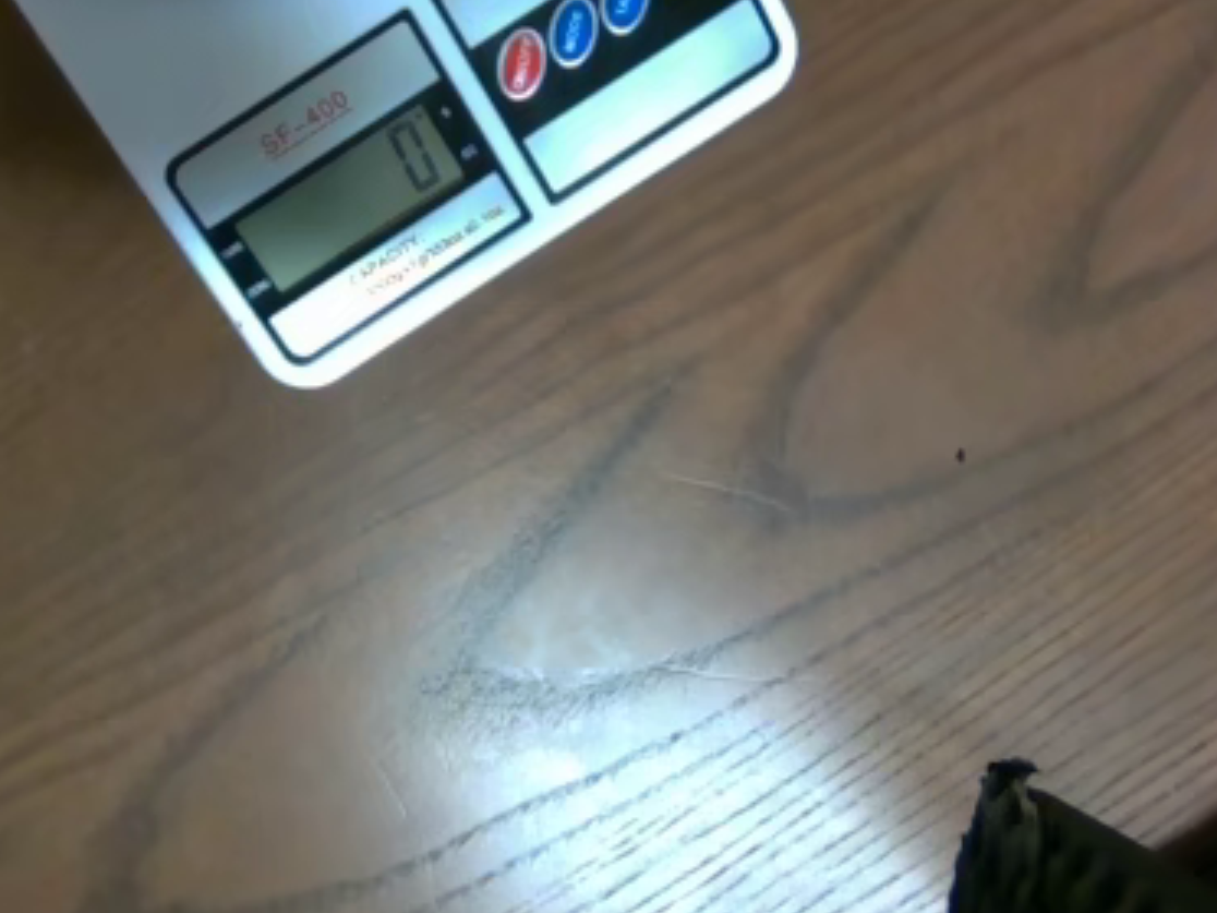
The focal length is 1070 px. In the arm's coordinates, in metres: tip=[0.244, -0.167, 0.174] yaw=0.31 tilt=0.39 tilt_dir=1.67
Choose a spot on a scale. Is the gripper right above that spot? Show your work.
Scale: pixel (390, 67)
Spot straight below the gripper: (403, 548)
Error right in the picture ≈ -0.005 m
Error up in the picture ≈ 0.114 m
Picture right, in the arm's axes = (cos(yaw), sin(yaw)) = (cos(0.31), sin(0.31)) = (0.952, 0.305)
Picture up, in the arm's axes = (-sin(yaw), cos(yaw)) = (-0.305, 0.952)
Move = error right × picture right + error up × picture up = -0.005 × (0.952, 0.305) + 0.114 × (-0.305, 0.952) = (-0.040, 0.107) m
Goal = tip + move = (0.244, -0.167) + (-0.040, 0.107) = (0.204, -0.060) m
Distance to move = √((-0.040)² + 0.107²) = 0.114 m
Lined up (within 0.02 m)? 0.114 ≥ 0.02, so no
